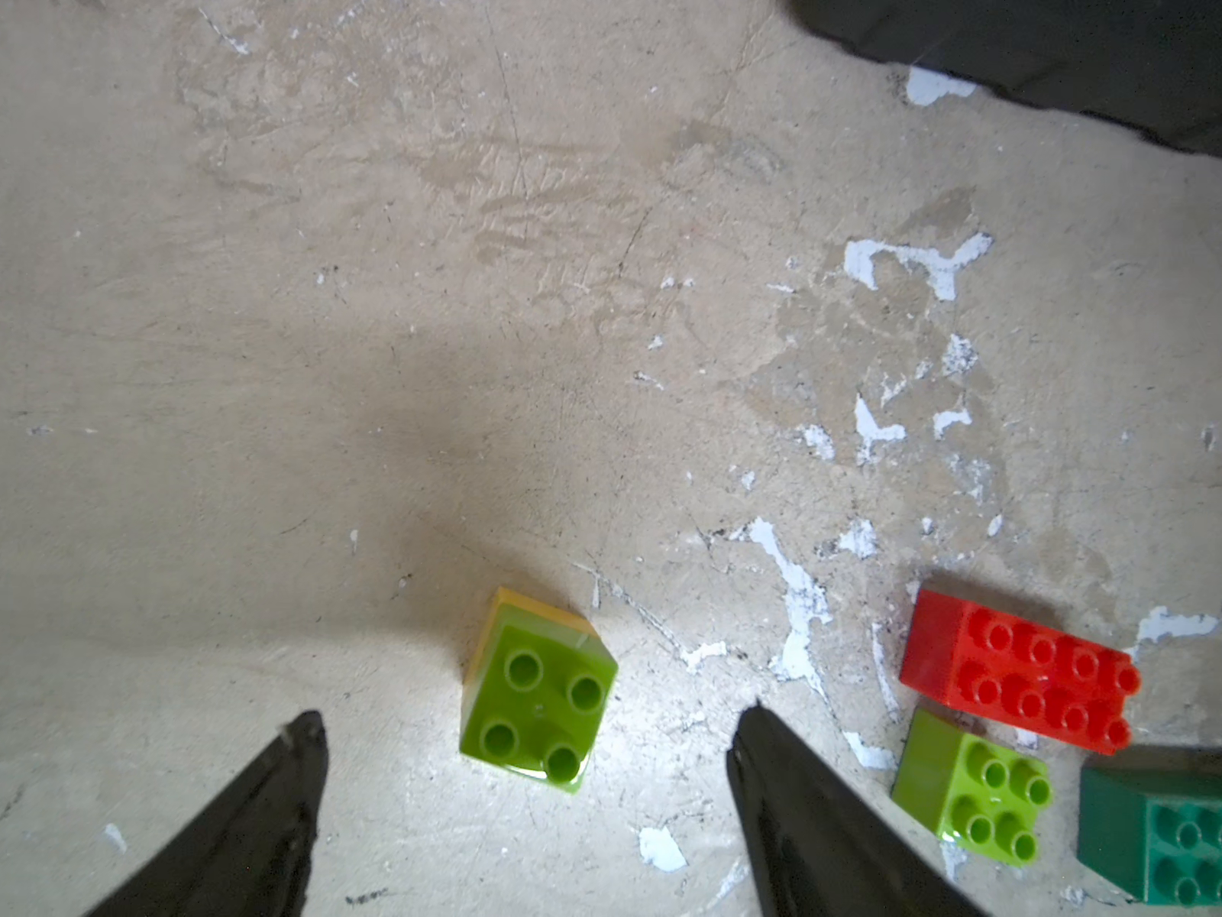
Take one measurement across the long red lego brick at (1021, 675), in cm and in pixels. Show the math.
True size ~ 3.1 cm
Edges: (1007, 723), (1037, 624)
Apparent size = sqrt((1037 - 1007)**2 + (723 - 624)**2) = 103 px
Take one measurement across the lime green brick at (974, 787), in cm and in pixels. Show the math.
True size ~ 3.0 cm
Edges: (951, 840), (994, 745)
Apparent size = sqrt((994 - 951)**2 + (840 - 745)**2) = 104 px
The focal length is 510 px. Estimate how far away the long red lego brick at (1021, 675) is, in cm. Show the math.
Distance = focal length * true size / apparent size = 510 * 3.1 / 103 = 15.3 cm
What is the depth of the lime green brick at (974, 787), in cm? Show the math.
Distance = focal length * true size / apparent size = 510 * 3.0 / 104 = 14.7 cm
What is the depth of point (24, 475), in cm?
14.9
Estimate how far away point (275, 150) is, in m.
0.162
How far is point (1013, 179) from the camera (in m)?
0.193
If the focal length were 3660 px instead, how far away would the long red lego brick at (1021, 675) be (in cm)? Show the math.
Distance = focal length * true size / apparent size = 3660 * 3.1 / 103 = 110.2 cm
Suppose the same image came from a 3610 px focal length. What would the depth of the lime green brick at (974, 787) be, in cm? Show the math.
Distance = focal length * true size / apparent size = 3610 * 3.0 / 104 = 104.1 cm
